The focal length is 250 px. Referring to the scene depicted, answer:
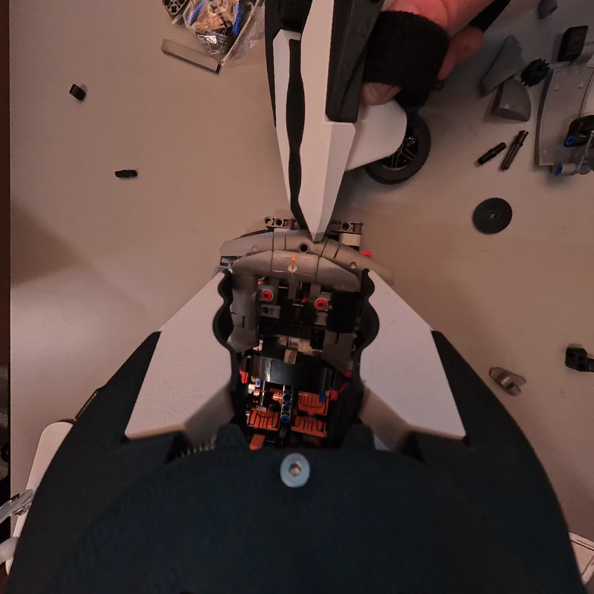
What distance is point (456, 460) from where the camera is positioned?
0.054 metres

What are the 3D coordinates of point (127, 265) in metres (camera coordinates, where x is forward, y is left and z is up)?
(0.220, 0.150, 0.028)

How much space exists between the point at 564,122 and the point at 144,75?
0.303 meters

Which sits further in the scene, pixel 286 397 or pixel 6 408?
pixel 6 408

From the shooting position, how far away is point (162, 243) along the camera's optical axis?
0.698 ft

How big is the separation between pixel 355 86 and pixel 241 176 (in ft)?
0.395

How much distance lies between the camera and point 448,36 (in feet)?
0.311

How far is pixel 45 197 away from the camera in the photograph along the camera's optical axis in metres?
0.222

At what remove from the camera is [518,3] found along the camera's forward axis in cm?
16.0

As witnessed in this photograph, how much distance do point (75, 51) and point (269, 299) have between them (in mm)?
265

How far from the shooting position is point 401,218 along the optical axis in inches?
7.30

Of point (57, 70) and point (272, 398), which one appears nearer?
point (272, 398)

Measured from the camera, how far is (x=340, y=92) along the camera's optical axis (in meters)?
0.096

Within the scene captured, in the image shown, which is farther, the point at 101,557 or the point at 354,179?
the point at 354,179

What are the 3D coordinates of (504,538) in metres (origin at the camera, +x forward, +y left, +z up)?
(0.043, -0.036, -0.042)

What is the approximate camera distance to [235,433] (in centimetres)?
5.8

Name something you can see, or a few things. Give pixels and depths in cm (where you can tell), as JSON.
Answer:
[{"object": "lego car model", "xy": [294, 324], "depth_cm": 15.4}, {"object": "tabletop", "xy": [128, 225], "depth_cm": 21.5}, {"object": "black wheel", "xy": [402, 154]}]

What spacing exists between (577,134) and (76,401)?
0.443m
